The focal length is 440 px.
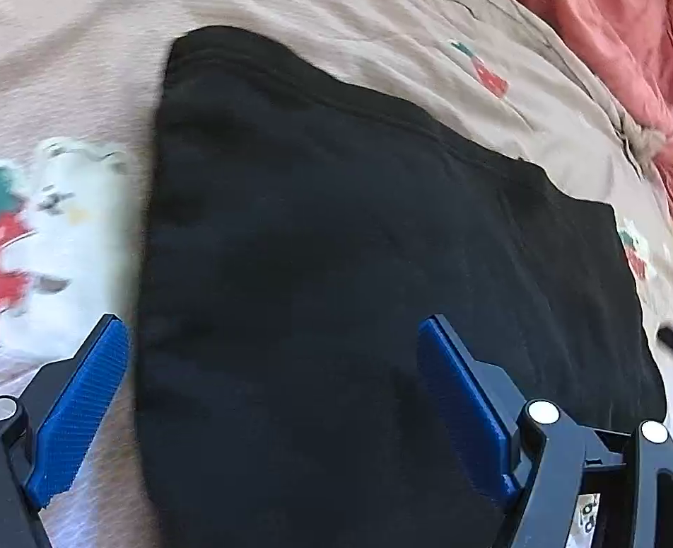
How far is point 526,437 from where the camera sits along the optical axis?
7.7 cm

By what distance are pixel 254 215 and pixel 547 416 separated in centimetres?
11.2

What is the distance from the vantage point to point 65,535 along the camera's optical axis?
0.10 metres

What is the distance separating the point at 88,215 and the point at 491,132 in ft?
1.00

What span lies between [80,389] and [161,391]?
4.0 centimetres

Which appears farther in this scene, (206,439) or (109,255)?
(109,255)

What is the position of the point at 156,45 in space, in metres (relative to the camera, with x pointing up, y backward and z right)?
(0.112, -0.181, -0.087)

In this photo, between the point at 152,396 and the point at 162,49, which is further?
the point at 162,49

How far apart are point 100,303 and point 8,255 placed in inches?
1.51

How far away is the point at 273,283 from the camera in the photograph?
14.6 centimetres

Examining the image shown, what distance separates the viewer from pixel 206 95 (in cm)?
15.1

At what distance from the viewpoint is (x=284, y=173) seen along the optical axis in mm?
158

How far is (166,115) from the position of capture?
0.15m

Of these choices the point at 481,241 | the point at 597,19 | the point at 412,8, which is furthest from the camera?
the point at 597,19

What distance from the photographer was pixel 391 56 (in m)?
0.28

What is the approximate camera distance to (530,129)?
0.38 m

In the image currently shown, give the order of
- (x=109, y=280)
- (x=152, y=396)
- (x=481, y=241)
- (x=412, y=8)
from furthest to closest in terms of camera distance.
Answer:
(x=412, y=8) → (x=481, y=241) → (x=109, y=280) → (x=152, y=396)

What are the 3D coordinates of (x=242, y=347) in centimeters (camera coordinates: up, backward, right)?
(-2.3, -13.5, -2.9)

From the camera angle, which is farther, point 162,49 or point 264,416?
point 162,49

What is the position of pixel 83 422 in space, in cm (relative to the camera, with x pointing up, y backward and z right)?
(-3.5, -8.0, -5.3)

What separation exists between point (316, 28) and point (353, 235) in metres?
0.16

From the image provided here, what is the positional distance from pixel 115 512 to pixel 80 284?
80 mm

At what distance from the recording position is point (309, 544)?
4.70 inches
